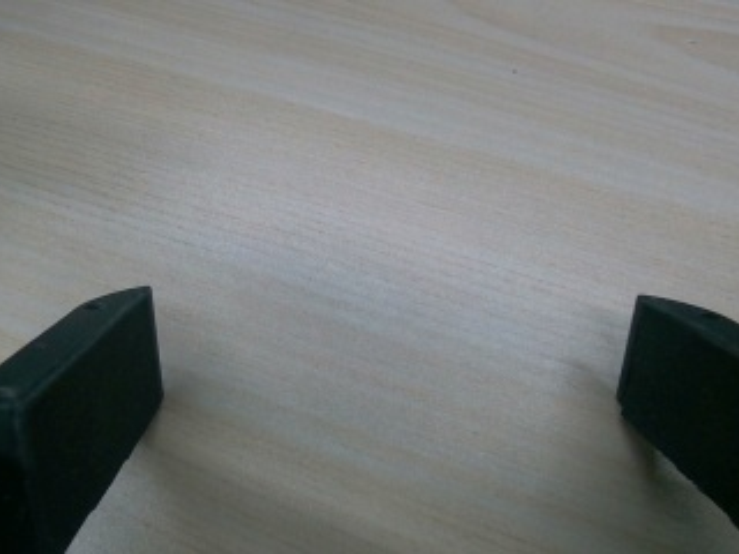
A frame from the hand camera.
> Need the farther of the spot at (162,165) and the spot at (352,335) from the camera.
spot at (162,165)
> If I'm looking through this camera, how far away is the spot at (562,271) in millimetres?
152
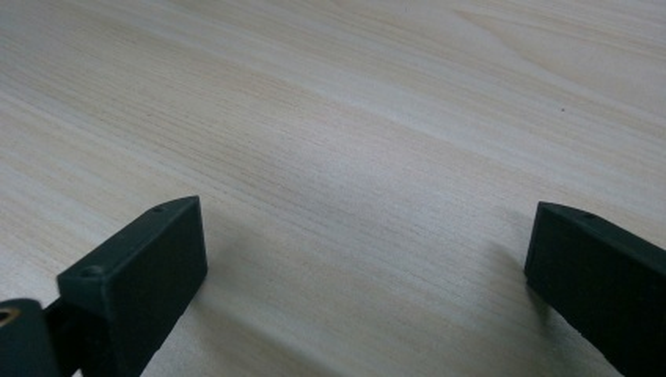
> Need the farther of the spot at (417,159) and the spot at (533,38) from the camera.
spot at (533,38)
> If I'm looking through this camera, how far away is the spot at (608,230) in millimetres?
77
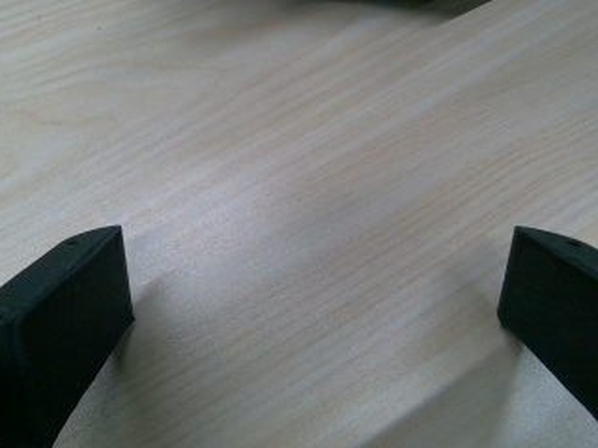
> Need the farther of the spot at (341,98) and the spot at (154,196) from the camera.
spot at (341,98)
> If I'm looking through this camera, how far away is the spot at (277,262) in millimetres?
138
